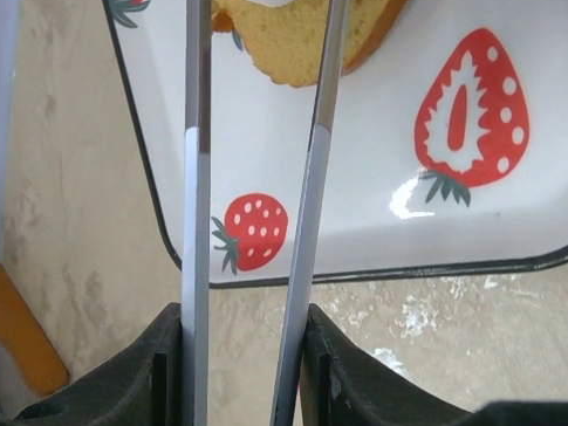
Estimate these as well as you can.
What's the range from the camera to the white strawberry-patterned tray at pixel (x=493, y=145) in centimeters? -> 19.9 cm.
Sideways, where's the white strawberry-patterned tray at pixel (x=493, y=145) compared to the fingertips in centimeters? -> 9.8 cm to the right.
